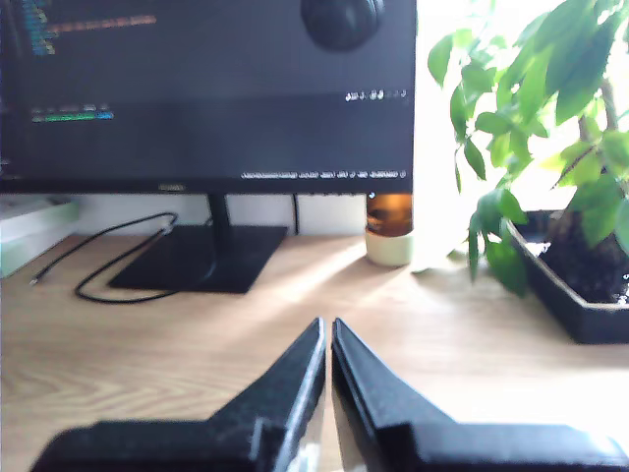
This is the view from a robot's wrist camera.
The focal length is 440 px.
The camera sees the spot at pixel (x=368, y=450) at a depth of 79 millimeters.
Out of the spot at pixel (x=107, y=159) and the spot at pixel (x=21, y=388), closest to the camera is the spot at pixel (x=21, y=388).
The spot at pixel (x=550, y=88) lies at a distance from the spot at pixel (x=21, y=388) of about 504 millimeters.
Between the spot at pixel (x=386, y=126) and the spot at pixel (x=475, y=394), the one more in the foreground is the spot at pixel (x=475, y=394).
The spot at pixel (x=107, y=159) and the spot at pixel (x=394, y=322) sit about 371 millimeters from each other.
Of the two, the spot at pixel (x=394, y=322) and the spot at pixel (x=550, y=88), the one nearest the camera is the spot at pixel (x=550, y=88).
